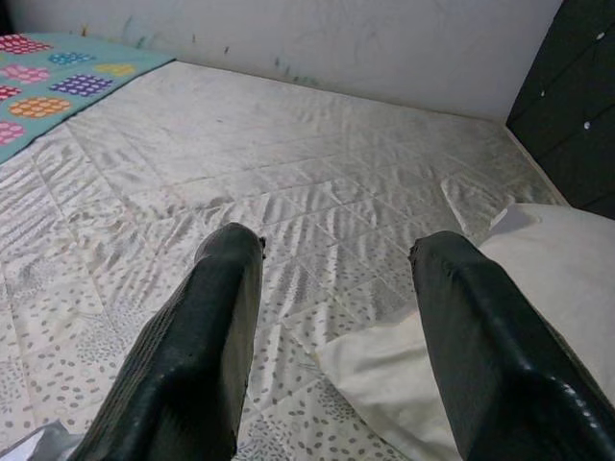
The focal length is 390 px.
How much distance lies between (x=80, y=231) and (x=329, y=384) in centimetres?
46.4

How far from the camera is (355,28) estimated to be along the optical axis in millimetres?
1289

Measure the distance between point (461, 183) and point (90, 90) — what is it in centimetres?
102.3

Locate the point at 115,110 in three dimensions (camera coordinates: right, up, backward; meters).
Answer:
(-0.498, 0.305, -1.006)

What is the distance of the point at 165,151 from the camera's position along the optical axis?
2.889 ft

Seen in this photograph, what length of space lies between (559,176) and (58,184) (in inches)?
45.90

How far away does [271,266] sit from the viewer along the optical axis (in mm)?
633

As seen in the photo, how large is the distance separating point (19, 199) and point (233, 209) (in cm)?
36.7

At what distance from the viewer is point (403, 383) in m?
0.405

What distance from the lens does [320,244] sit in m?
0.698

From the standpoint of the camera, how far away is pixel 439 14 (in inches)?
48.53

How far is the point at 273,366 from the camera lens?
49.2cm

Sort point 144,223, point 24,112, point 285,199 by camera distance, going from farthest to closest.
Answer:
point 24,112 > point 285,199 > point 144,223

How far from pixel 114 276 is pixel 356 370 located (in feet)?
1.224

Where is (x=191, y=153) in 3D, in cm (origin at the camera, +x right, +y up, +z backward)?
(-26.6, 17.2, -88.9)

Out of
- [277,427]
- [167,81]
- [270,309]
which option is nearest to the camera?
[277,427]

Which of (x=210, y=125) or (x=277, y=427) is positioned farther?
(x=210, y=125)

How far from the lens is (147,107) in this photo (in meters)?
1.048

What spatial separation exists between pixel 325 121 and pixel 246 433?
0.915 m

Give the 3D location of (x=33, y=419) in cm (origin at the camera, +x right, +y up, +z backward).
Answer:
(-28.4, -19.6, -40.4)

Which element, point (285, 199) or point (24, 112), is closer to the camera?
point (285, 199)

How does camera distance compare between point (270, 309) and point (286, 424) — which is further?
point (270, 309)

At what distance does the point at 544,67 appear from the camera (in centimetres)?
118.8
